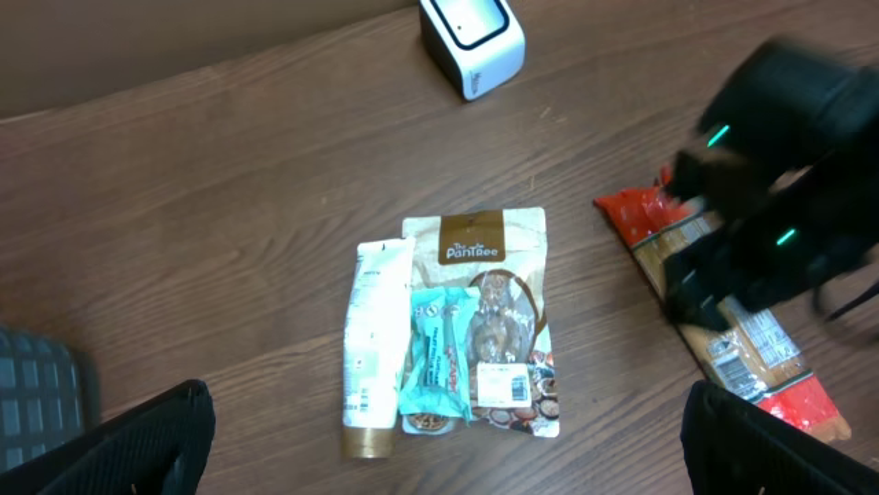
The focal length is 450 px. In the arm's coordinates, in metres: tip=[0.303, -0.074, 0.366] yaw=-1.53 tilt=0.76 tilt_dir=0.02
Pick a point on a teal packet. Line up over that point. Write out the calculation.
Teal packet: at (434, 393)
Going straight down, the gripper lands at: (433, 394)
Gap right in the picture ≈ 0.001 m
Gap up in the picture ≈ 0.000 m
Picture right, in the arm's axes = (cos(yaw), sin(yaw)) = (cos(-1.53), sin(-1.53)) = (0.041, -0.999)
Picture up, in the arm's axes = (-sin(yaw), cos(yaw)) = (0.999, 0.041)
Move = gap right · picture right + gap up · picture up = 0.001 · (0.041, -0.999) + 0.000 · (0.999, 0.041) = (0.000, -0.001) m
Goal = tip + move = (0.303, -0.074) + (0.000, -0.001) = (0.303, -0.075) m
Distance to move = √(0.000² + (-0.001)²) = 0.001 m
Lined up already (within 0.02 m)? 0.001 < 0.02, so yes
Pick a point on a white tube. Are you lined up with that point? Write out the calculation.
White tube: at (377, 322)
Going straight down, the gripper lands at: (433, 394)
Gap right in the picture ≈ -0.057 m
Gap up in the picture ≈ 0.068 m
Picture right, in the arm's axes = (cos(yaw), sin(yaw)) = (cos(-1.53), sin(-1.53)) = (0.041, -0.999)
Picture up, in the arm's axes = (-sin(yaw), cos(yaw)) = (0.999, 0.041)
Move = gap right · picture right + gap up · picture up = -0.057 · (0.041, -0.999) + 0.068 · (0.999, 0.041) = (0.066, 0.060) m
Goal = tip + move = (0.303, -0.074) + (0.066, 0.060) = (0.369, -0.014) m
Distance to move = √(0.066² + 0.060²) = 0.089 m
Lined up (within 0.02 m)? 0.089 ≥ 0.02, so no
